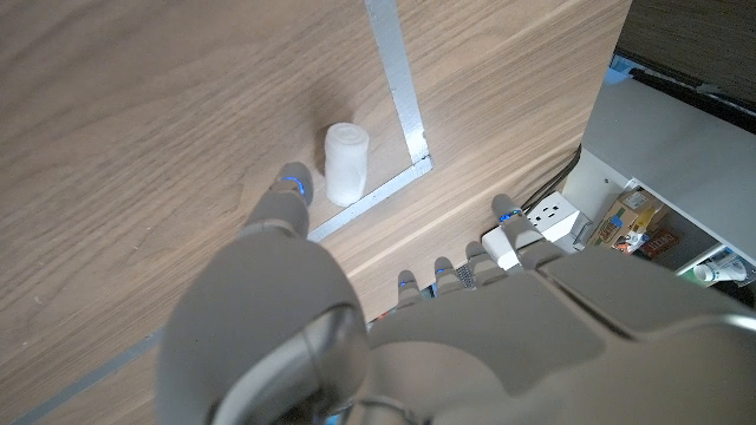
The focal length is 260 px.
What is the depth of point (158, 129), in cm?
15.9
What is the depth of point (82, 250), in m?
0.19
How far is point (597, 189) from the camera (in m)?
1.33
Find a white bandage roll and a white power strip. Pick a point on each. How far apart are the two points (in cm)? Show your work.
White bandage roll: pixel (347, 139), depth ≈ 18.3 cm
White power strip: pixel (552, 216), depth ≈ 40.5 cm
Difference across the image ≈ 29.3 cm
Depth difference = 40.5 − 18.3 = 22.2 cm
Total distance = √(difference across the image² + depth difference²) = √(29.3² + 22.2²) = 36.8 cm
